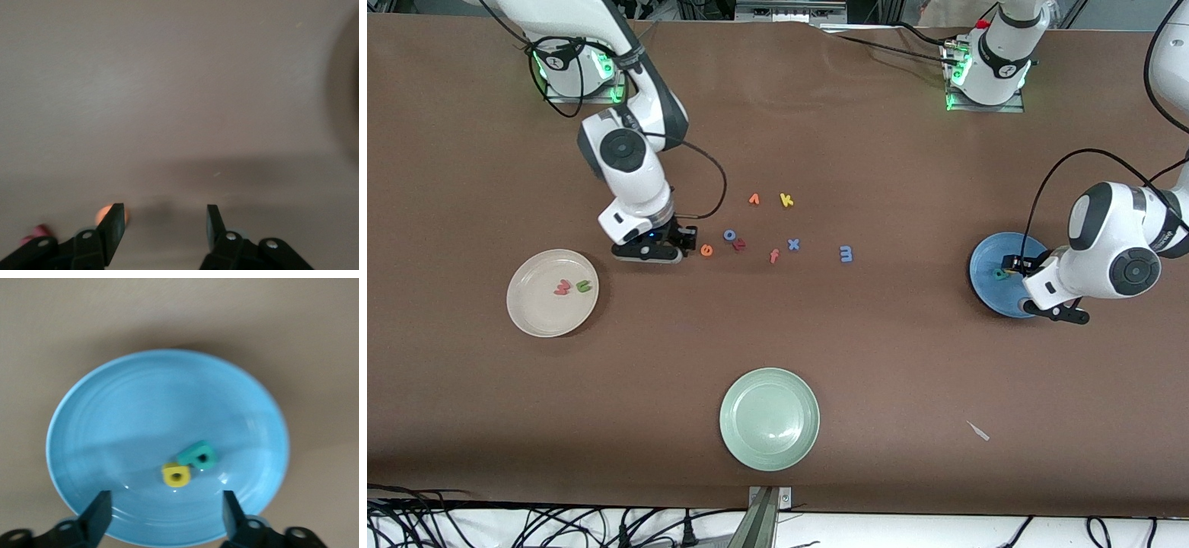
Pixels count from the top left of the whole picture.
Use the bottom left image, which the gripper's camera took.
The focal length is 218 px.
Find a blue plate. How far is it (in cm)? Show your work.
Pixel: (140, 402)
Edges: (46, 448), (289, 448)
Size in pixels = 289 - 46 = 243 px
Real size ~ 19.1 cm
Distance from the camera = focal length * real size / size in pixels = 218 * 19.1 / 243 = 17.1 cm
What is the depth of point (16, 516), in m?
0.227
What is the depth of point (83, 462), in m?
0.189
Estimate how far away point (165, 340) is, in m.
0.161
